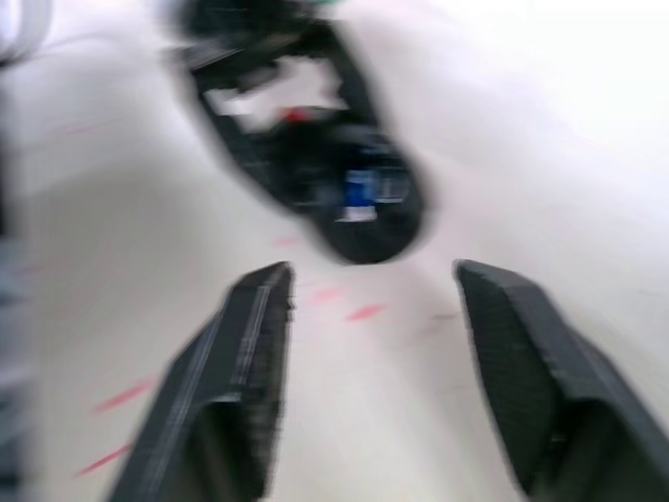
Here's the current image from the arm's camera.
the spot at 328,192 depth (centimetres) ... 17.2
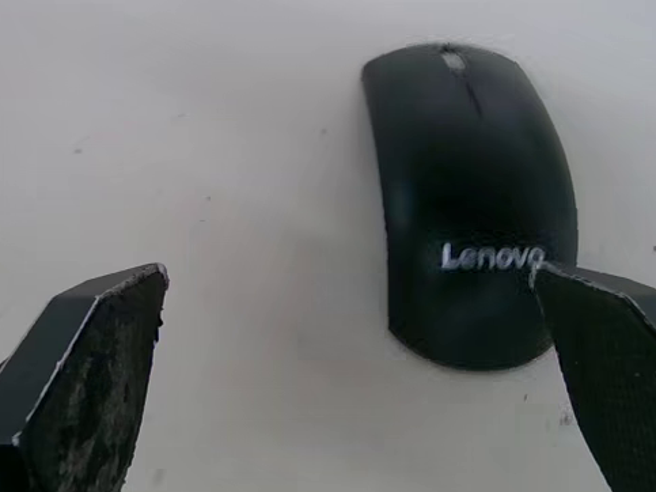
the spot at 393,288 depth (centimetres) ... 14.8
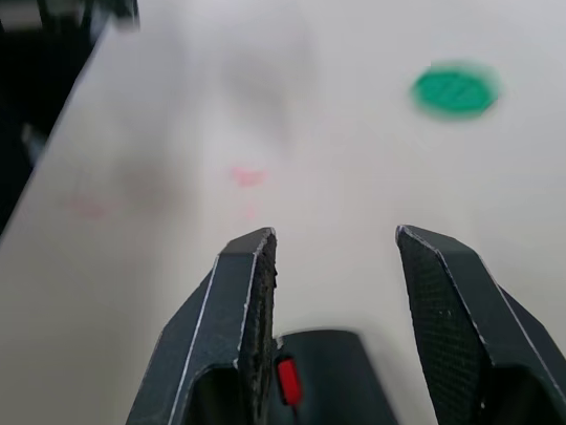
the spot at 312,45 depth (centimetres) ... 26.8
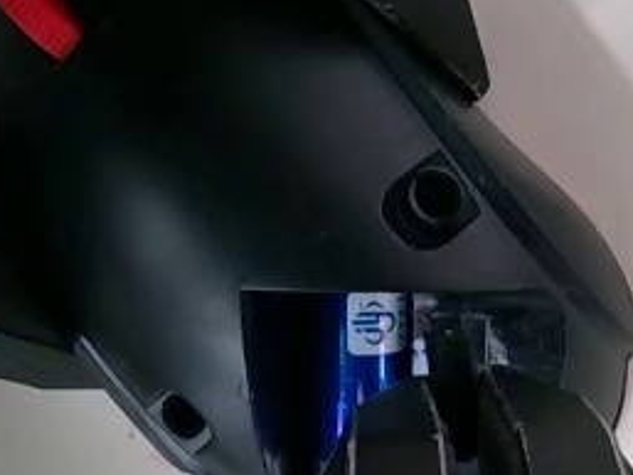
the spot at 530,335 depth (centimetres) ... 10.5
